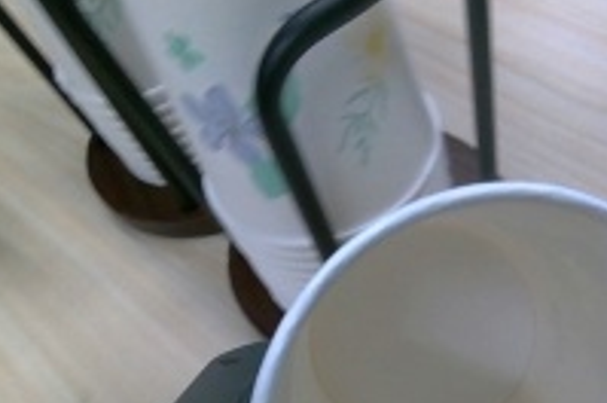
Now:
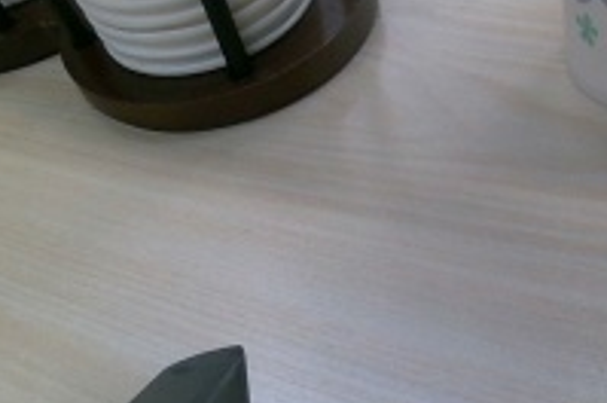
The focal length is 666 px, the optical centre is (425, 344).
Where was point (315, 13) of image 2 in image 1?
hidden
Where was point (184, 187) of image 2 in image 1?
out of view
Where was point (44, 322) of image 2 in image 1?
out of view
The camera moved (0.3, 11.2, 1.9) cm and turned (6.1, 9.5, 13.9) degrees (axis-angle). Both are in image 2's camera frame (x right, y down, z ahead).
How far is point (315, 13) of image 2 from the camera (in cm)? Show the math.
Same point in image 1: hidden, so can't triangulate
Estimated depth ≈ 20.7 cm
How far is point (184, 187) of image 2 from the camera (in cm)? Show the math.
Same point in image 1: out of view, so can't triangulate
Estimated depth ≈ 19.2 cm
